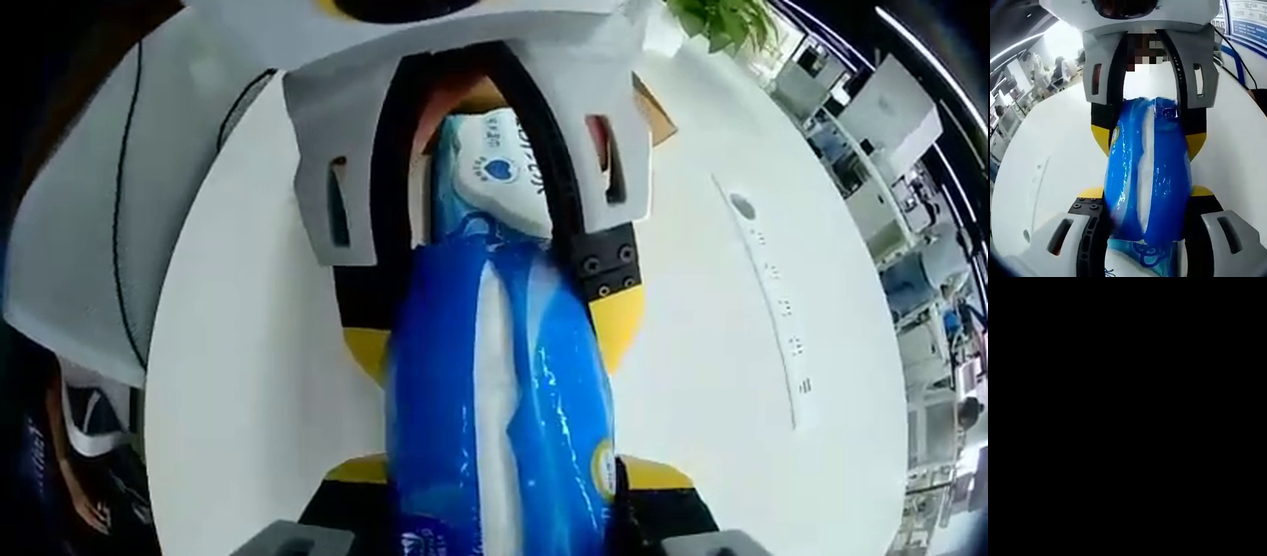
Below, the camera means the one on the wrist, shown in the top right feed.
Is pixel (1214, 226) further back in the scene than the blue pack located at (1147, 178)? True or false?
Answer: false
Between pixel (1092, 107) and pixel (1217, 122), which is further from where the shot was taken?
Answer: pixel (1217, 122)
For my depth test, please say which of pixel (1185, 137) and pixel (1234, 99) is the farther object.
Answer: pixel (1234, 99)
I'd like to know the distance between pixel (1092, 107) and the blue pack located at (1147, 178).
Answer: 75 mm
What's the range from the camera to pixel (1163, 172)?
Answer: 76 mm
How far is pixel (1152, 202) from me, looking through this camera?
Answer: 68 mm
